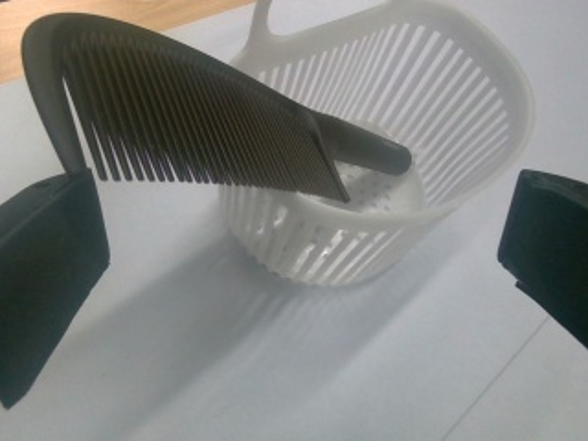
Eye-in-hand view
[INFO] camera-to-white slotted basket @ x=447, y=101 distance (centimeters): 21.6
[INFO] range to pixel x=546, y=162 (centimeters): 29.7
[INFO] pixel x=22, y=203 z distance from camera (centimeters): 6.6
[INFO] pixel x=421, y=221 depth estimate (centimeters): 13.8
